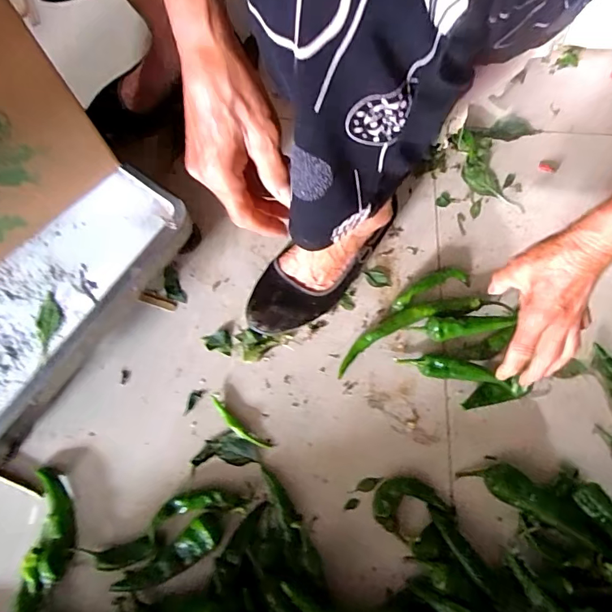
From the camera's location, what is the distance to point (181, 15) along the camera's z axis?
26.8 cm

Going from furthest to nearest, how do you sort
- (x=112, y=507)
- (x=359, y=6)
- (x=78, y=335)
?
(x=112, y=507) > (x=78, y=335) > (x=359, y=6)

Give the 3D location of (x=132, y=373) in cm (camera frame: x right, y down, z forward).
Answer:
(-20.7, 8.1, 52.1)

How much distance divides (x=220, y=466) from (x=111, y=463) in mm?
127

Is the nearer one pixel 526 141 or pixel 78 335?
pixel 78 335

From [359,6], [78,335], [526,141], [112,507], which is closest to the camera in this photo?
[359,6]

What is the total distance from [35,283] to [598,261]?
52.7 centimetres

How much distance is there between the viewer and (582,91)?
0.643m

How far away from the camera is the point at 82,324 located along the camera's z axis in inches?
17.16

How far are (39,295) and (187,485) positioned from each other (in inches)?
9.96

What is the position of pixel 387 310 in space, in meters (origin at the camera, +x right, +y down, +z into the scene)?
(0.101, 0.006, 0.543)

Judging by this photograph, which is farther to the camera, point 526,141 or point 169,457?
point 526,141

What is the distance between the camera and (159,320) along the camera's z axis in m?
0.538

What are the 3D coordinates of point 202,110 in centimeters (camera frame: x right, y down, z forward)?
(-6.8, -12.8, 28.6)

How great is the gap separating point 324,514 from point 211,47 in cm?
45.7

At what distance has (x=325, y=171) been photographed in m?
0.235

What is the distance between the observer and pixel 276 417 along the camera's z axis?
0.513 metres

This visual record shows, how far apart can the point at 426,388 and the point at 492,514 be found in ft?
0.507

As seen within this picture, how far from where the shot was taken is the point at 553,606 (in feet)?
1.469

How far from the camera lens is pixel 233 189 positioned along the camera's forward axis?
309 mm

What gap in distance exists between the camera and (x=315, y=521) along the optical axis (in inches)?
19.16

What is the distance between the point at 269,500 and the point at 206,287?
262 mm

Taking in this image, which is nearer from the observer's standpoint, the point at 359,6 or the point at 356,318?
the point at 359,6
